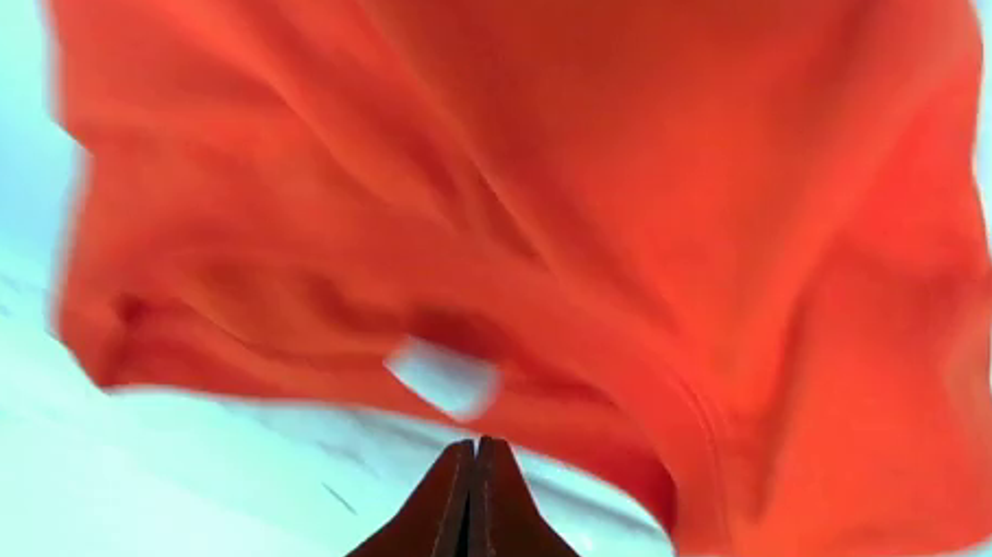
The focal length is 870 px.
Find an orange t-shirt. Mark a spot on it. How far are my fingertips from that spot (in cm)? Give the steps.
Where the fingertips would meet: pixel (478, 459), depth: about 14.9 cm
Orange t-shirt: pixel (588, 105), depth: about 18.8 cm
Forward = object depth - fingertip depth = 18.8 - 14.9 = 3.9 cm
Right of the fingertips: about 2.3 cm
Down from the fingertips: about -7.2 cm
Distance = sqrt(forward^2 + right^2 + down^2) = sqrt(3.9^2 + 2.3^2 + (-7.2)^2) = 8.5 cm
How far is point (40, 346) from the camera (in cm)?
35.1
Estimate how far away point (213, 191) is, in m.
0.219
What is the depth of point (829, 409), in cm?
20.1
